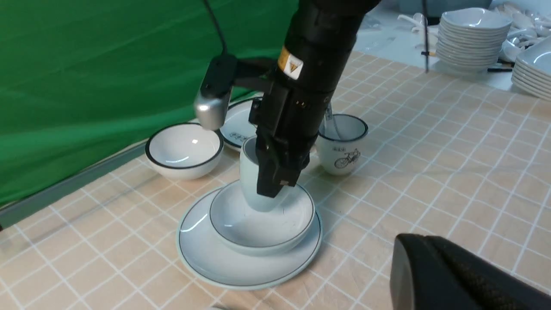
The distance between the camera and the point at x=231, y=244 comes out to 43.0cm.
The z-distance from the camera to the point at x=114, y=12 is 58.1cm.
The straight-line distance between the point at x=197, y=133 and the point at x=236, y=225 is 19.2cm.
The point at x=409, y=275 sits 9.7cm from the camera.
Relative to the camera, the point at x=86, y=197 is deeper than the point at x=236, y=225 by 8.0cm.
